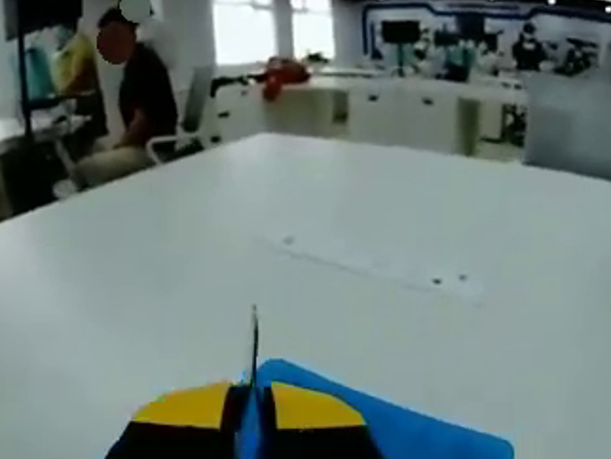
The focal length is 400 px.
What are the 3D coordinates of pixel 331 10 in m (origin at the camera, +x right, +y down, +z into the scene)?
(0.488, -3.340, 5.522)

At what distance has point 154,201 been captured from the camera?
674 millimetres

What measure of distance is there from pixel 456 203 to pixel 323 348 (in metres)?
0.40

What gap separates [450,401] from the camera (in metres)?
0.28

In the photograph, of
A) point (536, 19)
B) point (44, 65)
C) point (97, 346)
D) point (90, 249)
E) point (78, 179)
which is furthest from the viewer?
point (536, 19)

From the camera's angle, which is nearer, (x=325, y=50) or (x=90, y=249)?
(x=90, y=249)

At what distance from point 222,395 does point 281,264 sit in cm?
38.2

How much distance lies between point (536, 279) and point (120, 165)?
184.2 cm

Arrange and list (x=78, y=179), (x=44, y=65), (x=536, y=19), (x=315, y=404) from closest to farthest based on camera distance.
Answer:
(x=315, y=404) → (x=44, y=65) → (x=78, y=179) → (x=536, y=19)

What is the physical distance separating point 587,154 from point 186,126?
1.97 meters

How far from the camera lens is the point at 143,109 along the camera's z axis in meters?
1.85

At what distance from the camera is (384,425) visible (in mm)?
218

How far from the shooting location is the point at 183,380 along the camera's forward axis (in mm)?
299

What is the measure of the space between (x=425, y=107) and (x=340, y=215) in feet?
6.92

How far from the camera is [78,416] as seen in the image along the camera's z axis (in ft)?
0.82

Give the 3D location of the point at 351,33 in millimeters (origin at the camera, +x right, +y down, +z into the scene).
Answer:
(788, -2959, 5584)

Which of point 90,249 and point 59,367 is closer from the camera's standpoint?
point 59,367

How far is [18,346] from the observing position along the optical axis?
30.9 centimetres

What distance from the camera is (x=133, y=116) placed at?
1.84m

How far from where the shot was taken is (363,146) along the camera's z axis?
0.99 metres

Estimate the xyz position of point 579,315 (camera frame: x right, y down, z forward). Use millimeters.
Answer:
(291, 97, 344)

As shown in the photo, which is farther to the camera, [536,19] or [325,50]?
[325,50]

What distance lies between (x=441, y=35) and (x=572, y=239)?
18.246 feet
